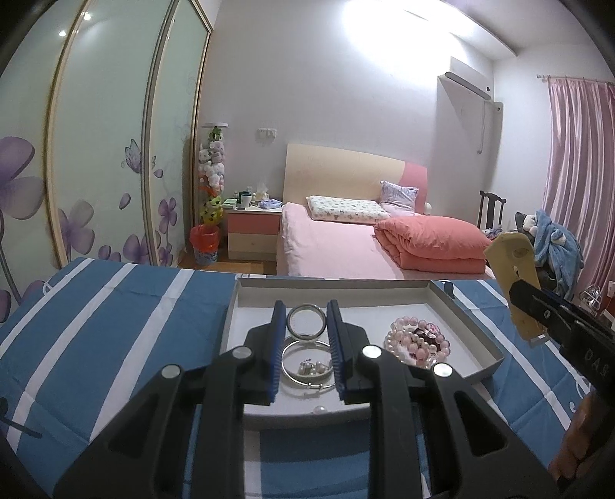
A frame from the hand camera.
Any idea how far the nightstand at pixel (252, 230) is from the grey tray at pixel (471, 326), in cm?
184.1 cm or so.

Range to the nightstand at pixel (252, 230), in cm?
Depth: 195.1 cm.

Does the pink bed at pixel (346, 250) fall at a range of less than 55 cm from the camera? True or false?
false

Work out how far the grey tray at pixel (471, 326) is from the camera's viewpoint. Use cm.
Roughly 26.9 cm from the viewpoint.

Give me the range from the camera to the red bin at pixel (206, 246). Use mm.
Close to 1823 mm.

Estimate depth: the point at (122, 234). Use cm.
Maybe 100.0 cm.

